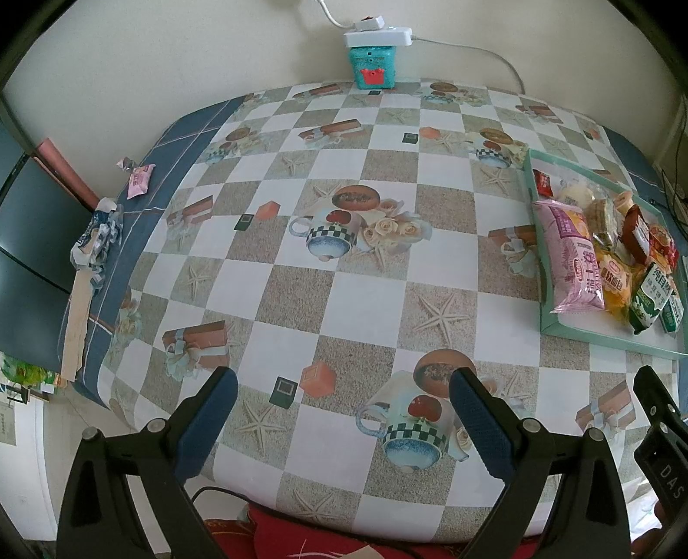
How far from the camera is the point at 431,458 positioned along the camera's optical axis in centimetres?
16.2

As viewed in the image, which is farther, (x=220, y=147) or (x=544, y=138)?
(x=220, y=147)

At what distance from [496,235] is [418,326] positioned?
0.128 meters

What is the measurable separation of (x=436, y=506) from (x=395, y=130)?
43.0 centimetres

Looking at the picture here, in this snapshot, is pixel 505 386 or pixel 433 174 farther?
pixel 433 174

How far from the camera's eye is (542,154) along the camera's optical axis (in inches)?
9.52

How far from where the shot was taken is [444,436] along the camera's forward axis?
6.62 inches

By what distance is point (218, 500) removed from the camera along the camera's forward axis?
0.520 ft

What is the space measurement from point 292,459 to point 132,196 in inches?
20.83

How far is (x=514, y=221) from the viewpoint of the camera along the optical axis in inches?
9.45

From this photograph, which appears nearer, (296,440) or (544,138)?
(296,440)

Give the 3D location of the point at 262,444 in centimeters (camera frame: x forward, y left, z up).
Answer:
(18.5, 6.9, -13.8)

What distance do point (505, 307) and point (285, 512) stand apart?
26.0 cm

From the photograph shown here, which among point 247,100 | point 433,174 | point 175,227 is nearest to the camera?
point 433,174

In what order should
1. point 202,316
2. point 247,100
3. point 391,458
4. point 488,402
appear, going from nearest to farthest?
point 488,402
point 391,458
point 202,316
point 247,100

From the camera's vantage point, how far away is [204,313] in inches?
10.04

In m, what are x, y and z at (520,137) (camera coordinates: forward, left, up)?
(0.297, -0.265, 0.219)

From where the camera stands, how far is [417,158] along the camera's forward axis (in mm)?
300

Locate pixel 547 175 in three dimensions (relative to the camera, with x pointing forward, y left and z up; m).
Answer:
(0.237, -0.247, 0.132)

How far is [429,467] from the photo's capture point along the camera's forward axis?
158 millimetres

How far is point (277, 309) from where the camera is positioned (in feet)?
0.796

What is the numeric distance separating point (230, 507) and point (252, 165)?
42.0cm

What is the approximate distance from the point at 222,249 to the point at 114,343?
220mm
